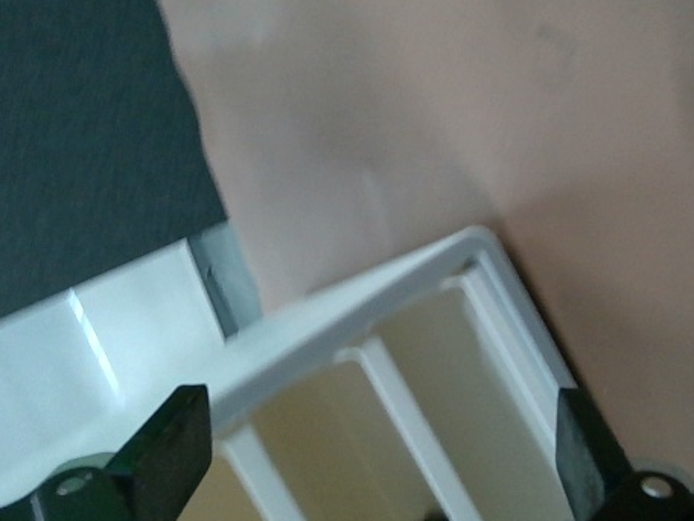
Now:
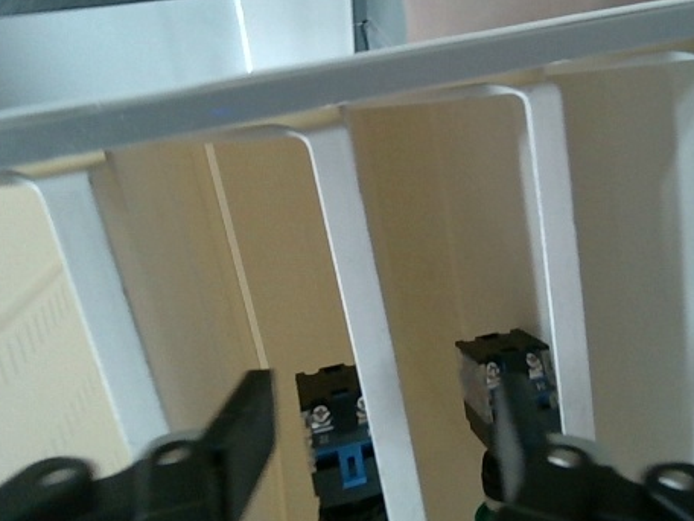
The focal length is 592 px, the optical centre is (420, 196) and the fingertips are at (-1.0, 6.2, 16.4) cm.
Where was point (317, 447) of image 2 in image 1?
out of view
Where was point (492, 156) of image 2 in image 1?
[357, 392]
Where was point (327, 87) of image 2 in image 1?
[228, 407]
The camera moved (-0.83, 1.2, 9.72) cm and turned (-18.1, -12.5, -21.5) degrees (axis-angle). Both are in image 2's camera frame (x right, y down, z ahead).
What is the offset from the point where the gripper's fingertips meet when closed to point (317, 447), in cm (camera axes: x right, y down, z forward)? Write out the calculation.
In image 1: out of view, so can't triangulate
Depth by eye ≈ 21.5 cm
Right of the camera = (x - centre x) × depth / focal length = (317 - 420) × 21.5 / 592 = -3.7 cm
Down from the camera = (y - centre y) × depth / focal length = (447 - 196) × 21.5 / 592 = 9.1 cm
From the fingertips = (right, down, depth) - fingertips = (-3.7, 9.1, 21.5) - (-1.0, 6.2, 16.4) = (-2.7, 2.9, 5.1) cm
Is that point where the fingertips would close? no
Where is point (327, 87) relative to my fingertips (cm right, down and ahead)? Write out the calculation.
In image 1: (228, 407)
Lens distortion: small
Without the rotation = (228, 407) rotated by (18.1, 12.5, 21.5) degrees = (342, 156)
Parallax in y = 156 - 87 = 69 px
Pixels from centre = 156 - 196 = -40 px
Depth = (focal length × move down - pixels from centre × move ahead) / parallax = (592 × 1.2 - (-40) × 9.72) / 69 = (710.4 - (-388.8)) / 69 = 1099.2 / 69 = 15.9 cm
Right of the camera = (x - centre x) × depth / focal length = (327 - 420) × 15.9 / 592 = -2.5 cm
Down from the camera = (y - centre y) × depth / focal length = (87 - 196) × 15.9 / 592 = -2.9 cm
From the fingertips = (right, down, depth) - fingertips = (-2.5, -2.9, 15.9) - (-1.0, 6.2, 16.4) = (-1.5, -9.1, -0.5) cm
Is that point where the fingertips would close? no
